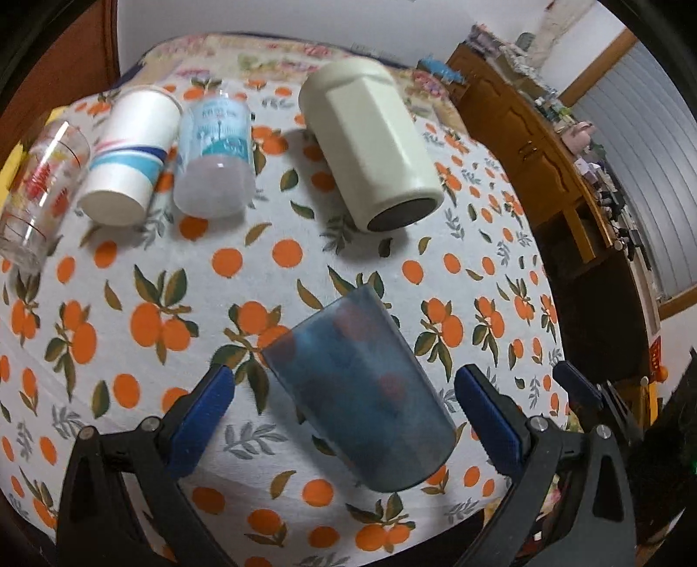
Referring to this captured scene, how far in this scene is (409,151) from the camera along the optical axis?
0.153m

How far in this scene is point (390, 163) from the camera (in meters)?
0.151

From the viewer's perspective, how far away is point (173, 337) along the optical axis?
134mm

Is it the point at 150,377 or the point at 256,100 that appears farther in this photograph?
the point at 256,100

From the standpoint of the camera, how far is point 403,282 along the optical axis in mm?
205

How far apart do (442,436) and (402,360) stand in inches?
1.75

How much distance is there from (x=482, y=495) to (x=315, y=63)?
4.094 ft

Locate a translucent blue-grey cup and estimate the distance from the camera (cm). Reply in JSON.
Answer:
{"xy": [362, 393], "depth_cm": 10.7}

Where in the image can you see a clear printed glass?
[39, 188]

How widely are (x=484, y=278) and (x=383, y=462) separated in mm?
207

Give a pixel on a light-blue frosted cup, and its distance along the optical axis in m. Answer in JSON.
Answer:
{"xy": [216, 153], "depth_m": 0.125}

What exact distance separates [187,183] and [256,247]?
0.065m

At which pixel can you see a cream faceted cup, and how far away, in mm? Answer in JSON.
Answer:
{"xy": [370, 148], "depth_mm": 154}

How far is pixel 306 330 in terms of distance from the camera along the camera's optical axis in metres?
0.109

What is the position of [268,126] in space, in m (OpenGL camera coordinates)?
(-0.075, 0.156, -0.212)

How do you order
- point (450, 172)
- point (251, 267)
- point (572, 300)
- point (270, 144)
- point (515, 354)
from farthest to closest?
1. point (572, 300)
2. point (450, 172)
3. point (515, 354)
4. point (270, 144)
5. point (251, 267)

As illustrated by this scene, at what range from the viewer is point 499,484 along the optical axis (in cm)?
17.6

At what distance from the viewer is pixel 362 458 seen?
0.106 m

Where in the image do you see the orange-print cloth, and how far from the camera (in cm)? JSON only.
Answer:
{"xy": [131, 271], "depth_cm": 13.4}

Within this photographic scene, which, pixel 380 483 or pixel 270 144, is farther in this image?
pixel 270 144

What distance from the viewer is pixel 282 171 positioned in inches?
7.87

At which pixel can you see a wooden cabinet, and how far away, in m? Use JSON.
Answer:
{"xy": [545, 153], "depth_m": 0.965}

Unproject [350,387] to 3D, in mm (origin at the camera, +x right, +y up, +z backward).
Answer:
(1, -41, -107)
